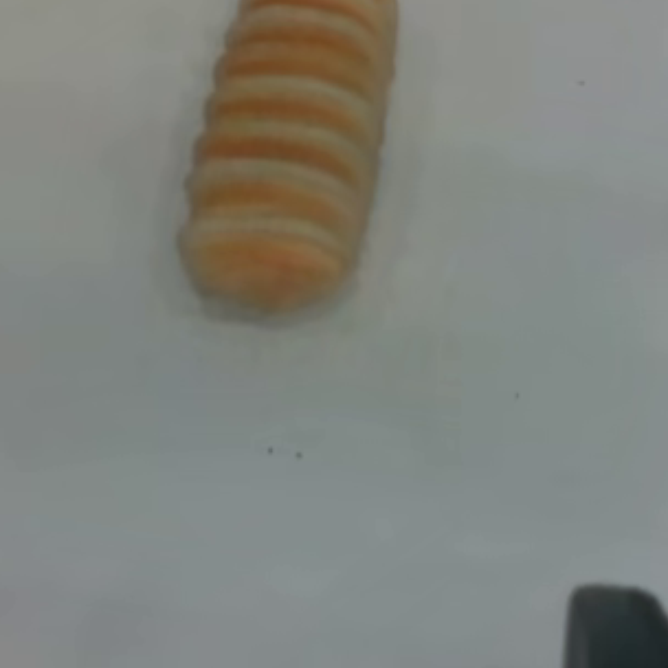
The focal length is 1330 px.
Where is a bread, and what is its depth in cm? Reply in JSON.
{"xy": [288, 126], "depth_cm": 45.7}
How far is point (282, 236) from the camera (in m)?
0.443
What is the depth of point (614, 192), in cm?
50.1
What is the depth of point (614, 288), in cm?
48.2
